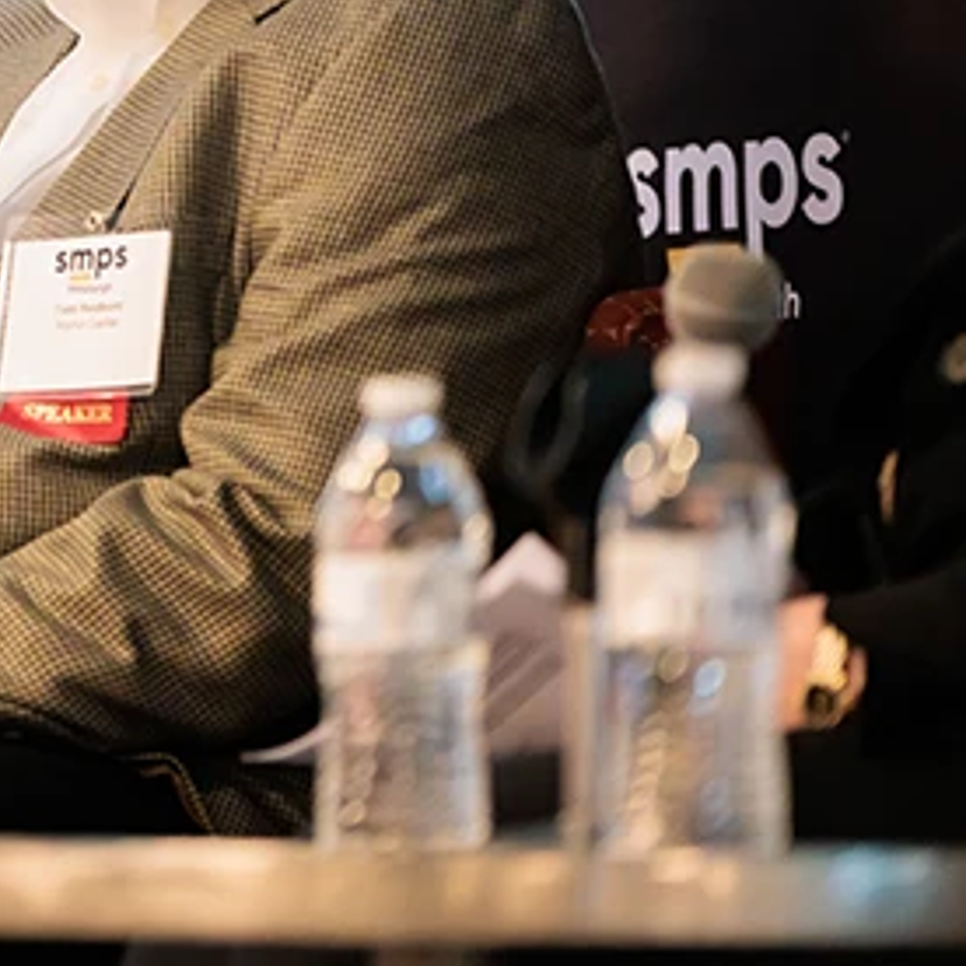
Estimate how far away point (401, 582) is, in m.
3.334
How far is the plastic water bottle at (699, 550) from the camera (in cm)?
323.2
